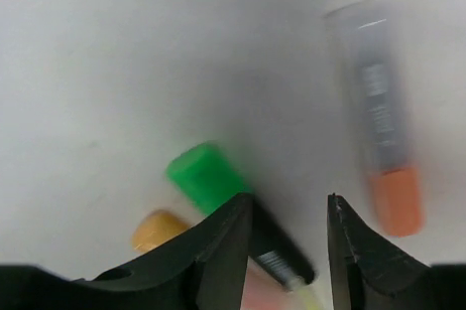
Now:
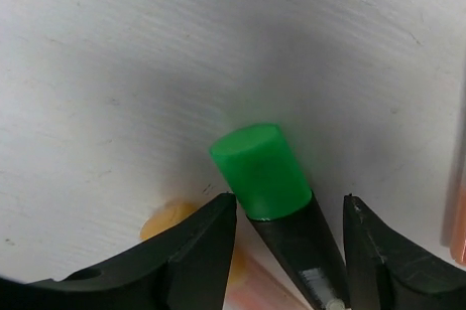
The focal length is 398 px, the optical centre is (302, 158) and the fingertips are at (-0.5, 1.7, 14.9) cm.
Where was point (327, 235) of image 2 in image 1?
[270, 223]
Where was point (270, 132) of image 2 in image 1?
[209, 150]
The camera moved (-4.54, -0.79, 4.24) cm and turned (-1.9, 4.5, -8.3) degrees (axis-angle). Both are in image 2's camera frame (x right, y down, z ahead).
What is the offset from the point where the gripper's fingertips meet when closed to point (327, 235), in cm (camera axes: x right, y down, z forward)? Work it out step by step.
Same point in image 1: (270, 223)
Lens distortion: small
Without the rotation = (270, 223) rotated by (1.9, -4.5, 8.3) degrees = (230, 203)
Disparity in x = 230 − 327 = -97 px
Pixels from centre = 230 − 302 = -72 px
Depth = (focal length × move right − pixels from centre × move ahead) / disparity = (398 × (-4.54) − (-72) × 4.24) / (-97) = (-1806.92 − (-305.28)) / (-97) = -1501.64 / (-97) = 15.5 cm
Right of the camera = (x − centre x) × depth / focal length = (327 − 302) × 15.5 / 398 = 1.0 cm
Down from the camera = (y − centre y) × depth / focal length = (235 − 158) × 15.5 / 398 = 3.0 cm
Offset = (right, down, depth) − fingertips = (1.0, 3.0, 15.5) − (-0.5, 1.7, 14.9) = (1.5, 1.3, 0.6) cm
Would the fingertips close on that exact spot? maybe
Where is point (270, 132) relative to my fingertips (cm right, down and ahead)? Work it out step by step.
Same point in image 1: (209, 150)
Lens distortion: small
Without the rotation = (209, 150) rotated by (1.9, -4.5, 8.3) degrees = (178, 121)
Disparity in x = 178 − 270 = -92 px
Pixels from centre = 178 − 302 = -124 px
Depth = (focal length × move right − pixels from centre × move ahead) / disparity = (398 × (-4.54) − (-124) × 4.24) / (-92) = (-1806.92 − (-525.76)) / (-92) = -1281.16 / (-92) = 13.9 cm
Right of the camera = (x − centre x) × depth / focal length = (270 − 302) × 13.9 / 398 = -1.1 cm
Down from the camera = (y − centre y) × depth / focal length = (132 − 158) × 13.9 / 398 = -0.9 cm
Offset = (right, down, depth) − fingertips = (-1.1, -0.9, 13.9) − (-0.5, 1.7, 14.9) = (-0.6, -2.6, -1.0) cm
Would the fingertips close on that exact spot? no
